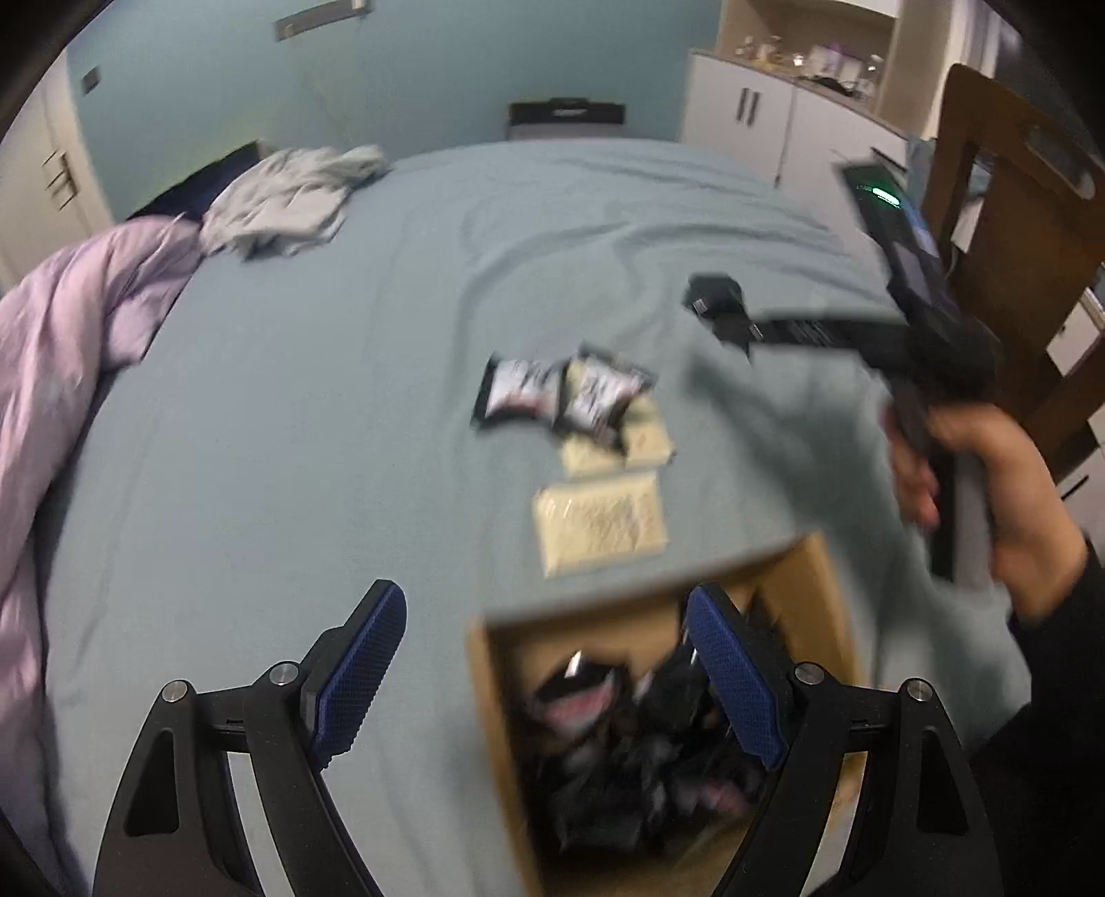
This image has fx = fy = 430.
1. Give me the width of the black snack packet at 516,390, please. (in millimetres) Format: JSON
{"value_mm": 58}
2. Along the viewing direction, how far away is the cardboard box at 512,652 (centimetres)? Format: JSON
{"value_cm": 22.5}
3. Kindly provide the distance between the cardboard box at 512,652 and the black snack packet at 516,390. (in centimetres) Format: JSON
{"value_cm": 17.0}
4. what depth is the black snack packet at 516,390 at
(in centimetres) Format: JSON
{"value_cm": 29.0}
